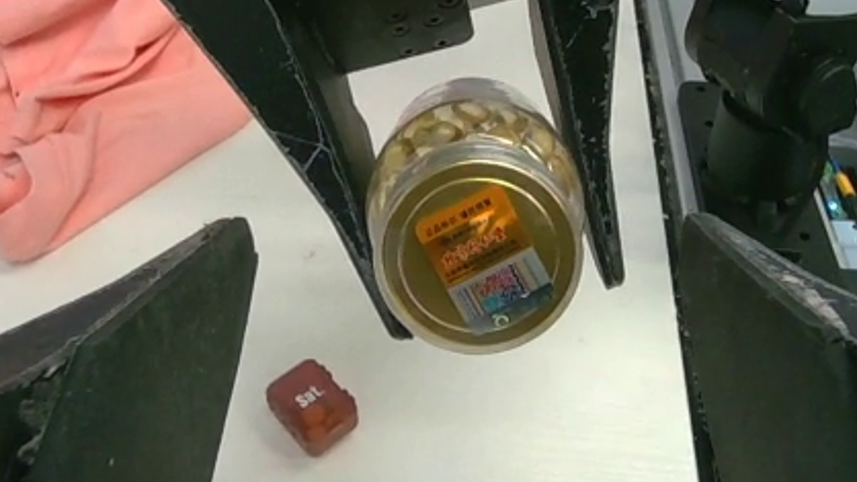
Question: Say how far the tool tip is from the red box at pixel (320, 415).
Answer: Something like 24.6 centimetres.

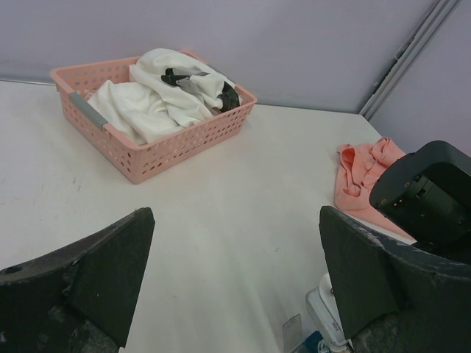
Question: Say how far the tool tip is from the pink slatted basket at pixel (140, 162).
Answer: Something like 28.4 centimetres.

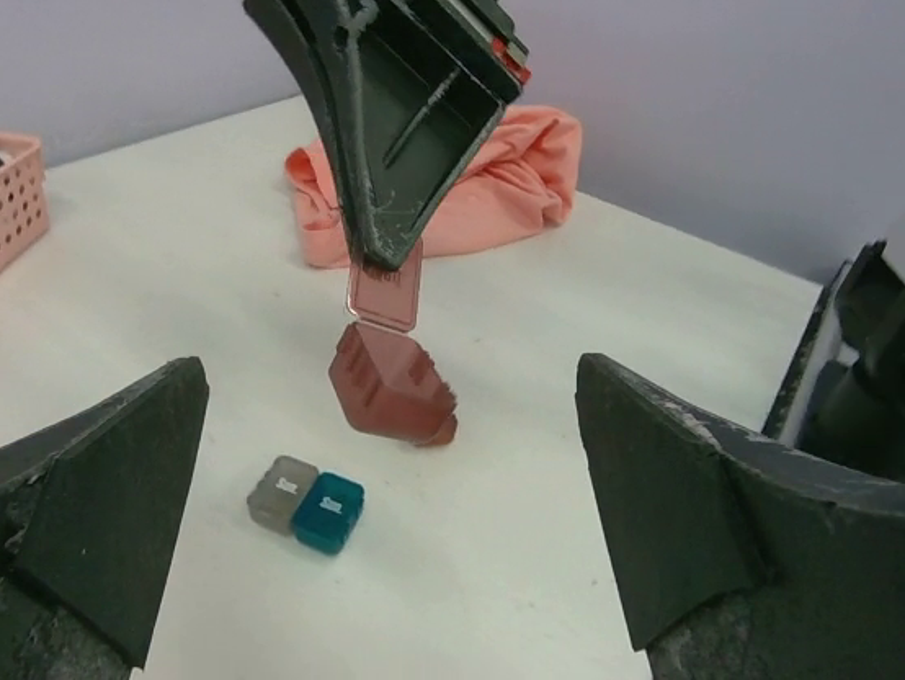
Question: Say how far the tool tip is from the small grey cube-shaped box at pixel (285, 484).
Answer: Something like 23.4 centimetres.

